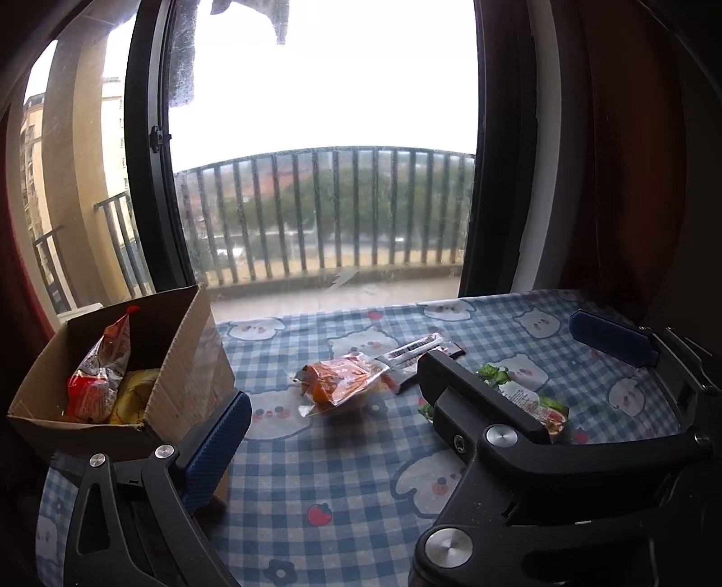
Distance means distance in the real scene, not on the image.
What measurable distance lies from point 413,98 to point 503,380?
1.899 ft

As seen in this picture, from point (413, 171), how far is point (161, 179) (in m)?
0.559

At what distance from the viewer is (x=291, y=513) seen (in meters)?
0.205

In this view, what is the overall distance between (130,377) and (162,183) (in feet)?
1.474

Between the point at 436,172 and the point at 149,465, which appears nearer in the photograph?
the point at 149,465

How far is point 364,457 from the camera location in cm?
26.0

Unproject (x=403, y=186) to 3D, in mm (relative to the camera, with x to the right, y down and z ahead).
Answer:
(87, -293, 581)

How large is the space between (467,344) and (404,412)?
0.546 feet

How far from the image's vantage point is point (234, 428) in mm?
92

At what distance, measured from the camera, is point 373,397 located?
32.8cm

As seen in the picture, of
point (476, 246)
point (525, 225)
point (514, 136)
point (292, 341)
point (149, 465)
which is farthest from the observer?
point (476, 246)

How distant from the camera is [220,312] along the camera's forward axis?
0.671 metres

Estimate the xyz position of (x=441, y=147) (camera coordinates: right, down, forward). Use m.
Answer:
(0.176, -0.384, 0.538)

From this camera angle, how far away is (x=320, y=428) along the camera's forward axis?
0.290 metres

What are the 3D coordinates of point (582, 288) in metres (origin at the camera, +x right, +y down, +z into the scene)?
(0.550, -0.067, 0.543)

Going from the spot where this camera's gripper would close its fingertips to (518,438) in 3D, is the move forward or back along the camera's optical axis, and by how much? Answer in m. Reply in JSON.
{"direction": "back", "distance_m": 0.079}

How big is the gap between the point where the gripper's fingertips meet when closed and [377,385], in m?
0.220

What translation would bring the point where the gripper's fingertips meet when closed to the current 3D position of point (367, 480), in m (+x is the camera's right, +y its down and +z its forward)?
(0.003, 0.127, 0.107)

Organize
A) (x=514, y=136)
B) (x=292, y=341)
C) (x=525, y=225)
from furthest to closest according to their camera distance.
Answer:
(x=525, y=225), (x=514, y=136), (x=292, y=341)

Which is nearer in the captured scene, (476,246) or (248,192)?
(248,192)

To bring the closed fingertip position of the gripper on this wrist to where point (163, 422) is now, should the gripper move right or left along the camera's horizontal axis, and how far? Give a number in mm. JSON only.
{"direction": "left", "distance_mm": 132}

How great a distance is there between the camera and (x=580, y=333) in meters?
0.121

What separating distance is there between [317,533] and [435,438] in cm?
16.0

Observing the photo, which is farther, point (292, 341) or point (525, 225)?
point (525, 225)

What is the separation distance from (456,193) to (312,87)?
417 millimetres

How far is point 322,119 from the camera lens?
1.530 ft

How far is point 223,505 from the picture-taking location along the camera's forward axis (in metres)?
0.195
